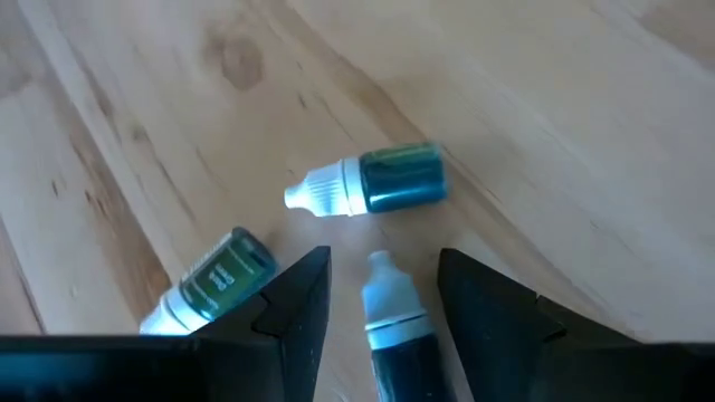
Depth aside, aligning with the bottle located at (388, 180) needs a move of 0 cm left and 3 cm up.
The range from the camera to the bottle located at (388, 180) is 10 cm.
